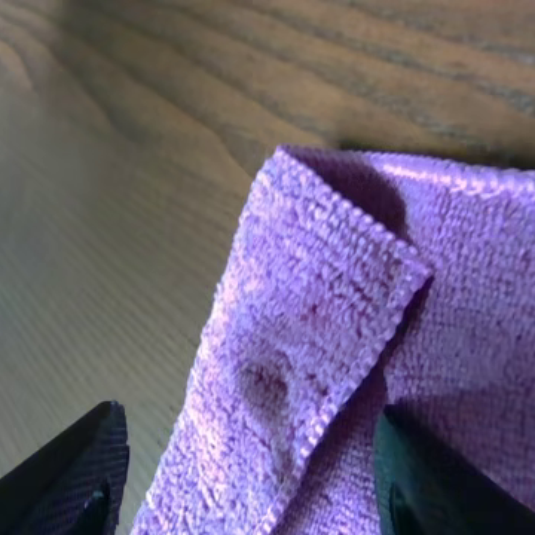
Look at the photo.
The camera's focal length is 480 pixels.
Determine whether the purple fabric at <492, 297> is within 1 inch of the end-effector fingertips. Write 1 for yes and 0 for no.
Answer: 0
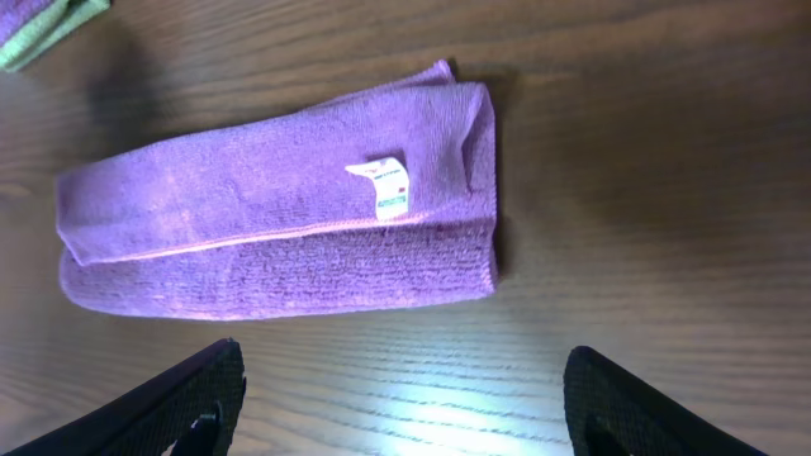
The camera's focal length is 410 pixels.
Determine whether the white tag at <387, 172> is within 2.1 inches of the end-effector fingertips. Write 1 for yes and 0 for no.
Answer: 0
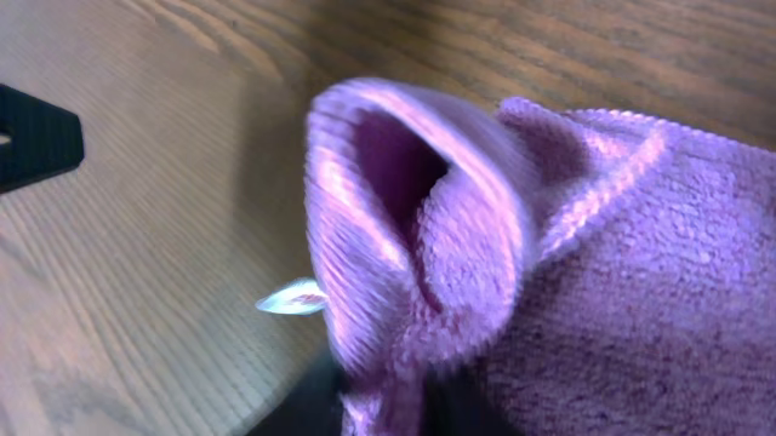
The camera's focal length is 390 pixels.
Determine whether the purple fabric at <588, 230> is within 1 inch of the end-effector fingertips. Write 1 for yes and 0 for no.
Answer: 0
